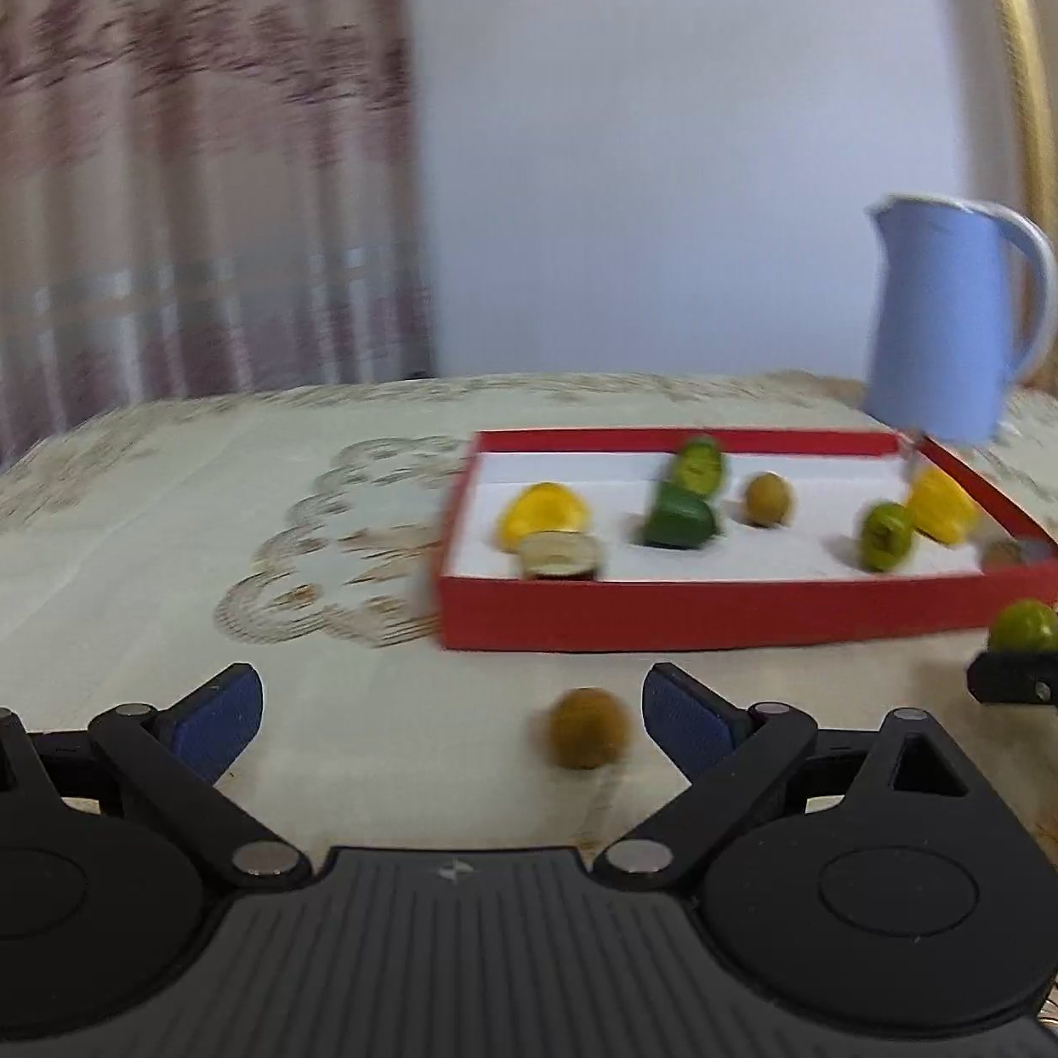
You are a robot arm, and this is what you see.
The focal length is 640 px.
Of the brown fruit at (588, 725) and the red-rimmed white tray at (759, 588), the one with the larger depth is the red-rimmed white tray.
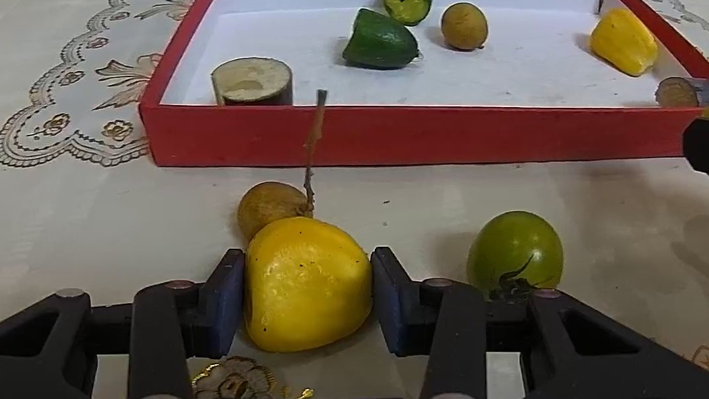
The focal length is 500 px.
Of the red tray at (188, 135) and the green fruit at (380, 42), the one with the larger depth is the green fruit.
